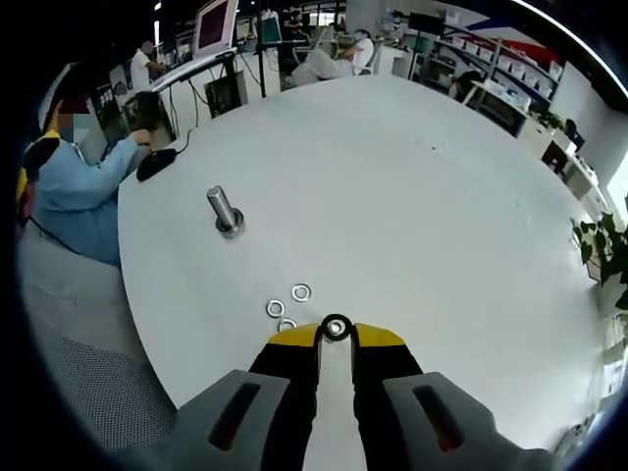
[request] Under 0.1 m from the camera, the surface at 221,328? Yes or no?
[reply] No.
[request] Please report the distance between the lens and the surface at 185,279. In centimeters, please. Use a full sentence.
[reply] The estimated depth of the surface at 185,279 from the camera is 19.5 cm.
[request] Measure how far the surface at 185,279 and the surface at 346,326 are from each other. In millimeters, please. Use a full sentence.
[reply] distance from the surface at 185,279 to the surface at 346,326 is roughly 195 mm
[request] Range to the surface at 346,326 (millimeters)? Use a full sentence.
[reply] Along the camera's viewing axis, the surface at 346,326 is 115 mm out.
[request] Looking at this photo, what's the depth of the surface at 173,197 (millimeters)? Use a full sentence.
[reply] From the viewpoint of this photo, the surface at 173,197 is 266 mm away.
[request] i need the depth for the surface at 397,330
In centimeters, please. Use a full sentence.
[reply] The surface at 397,330 has a depth from the camera of 17.8 cm.
